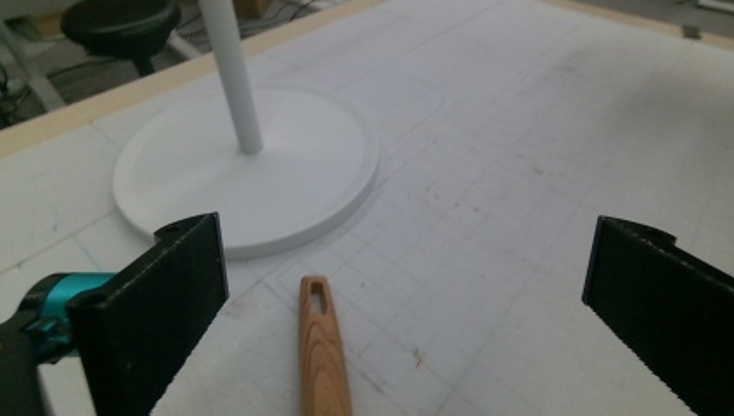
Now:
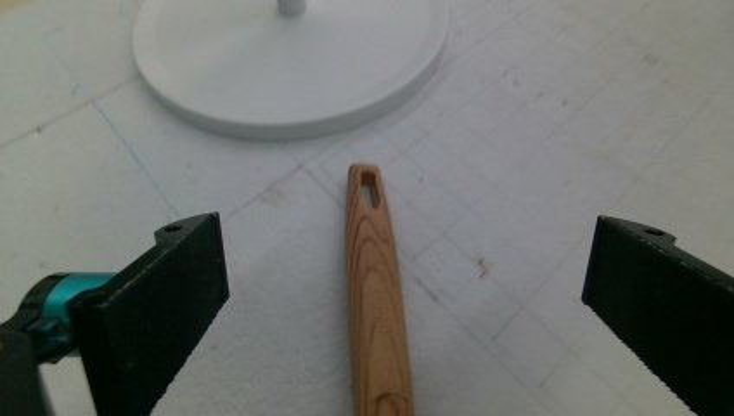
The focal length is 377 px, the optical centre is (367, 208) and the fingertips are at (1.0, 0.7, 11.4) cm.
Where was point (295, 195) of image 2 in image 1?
[255, 307]
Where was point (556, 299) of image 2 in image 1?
[480, 379]
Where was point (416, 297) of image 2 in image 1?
[362, 390]
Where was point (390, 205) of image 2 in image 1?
[336, 309]
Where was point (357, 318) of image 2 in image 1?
[309, 414]
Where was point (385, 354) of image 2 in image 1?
out of view
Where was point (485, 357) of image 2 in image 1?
out of view
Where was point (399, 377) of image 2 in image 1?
out of view
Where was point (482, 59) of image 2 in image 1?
[408, 178]
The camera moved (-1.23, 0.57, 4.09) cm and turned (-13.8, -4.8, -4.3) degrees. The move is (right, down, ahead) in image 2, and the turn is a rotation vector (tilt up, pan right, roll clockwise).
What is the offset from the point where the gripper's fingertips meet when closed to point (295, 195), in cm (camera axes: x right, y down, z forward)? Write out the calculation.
Same point in image 1: (255, 307)
Lens distortion: small, but the parallax is too slight for a reliable depth
Depth by eye ~ 19.2 cm
Right of the camera = (x - centre x) * depth / focal length = (295 - 367) * 19.2 / 377 = -3.7 cm
Down from the camera = (y - centre y) * depth / focal length = (195 - 208) * 19.2 / 377 = -0.7 cm
From the fingertips = (right, down, depth) - fingertips = (-3.7, -0.7, 19.2) - (1.0, 0.7, 11.4) = (-4.7, -1.4, 7.8) cm
Would the fingertips close on that exact spot? no
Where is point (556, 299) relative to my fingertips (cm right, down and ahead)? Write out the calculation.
Same point in image 1: (480, 379)
Lens distortion: small
Without the rotation = (480, 379) rotated by (13.8, 4.8, 4.3) degrees = (496, 290)
Parallax in x = 496 - 556 = -60 px
Pixels from centre = 496 - 367 = 129 px
Depth = (focal length * move right - pixels from centre * move ahead) / parallax = (377 * (-1.23) - 129 * 4.09) / (-60) = (-463.71 - 527.61) / (-60) = -991.32 / (-60) = 16.5 cm
Right of the camera = (x - centre x) * depth / focal length = (556 - 367) * 16.5 / 377 = 8.3 cm
Down from the camera = (y - centre y) * depth / focal length = (299 - 208) * 16.5 / 377 = 4.0 cm
From the fingertips = (right, down, depth) - fingertips = (8.3, 4.0, 16.5) - (1.0, 0.7, 11.4) = (7.3, 3.3, 5.1) cm
Would the fingertips close on that exact spot? no
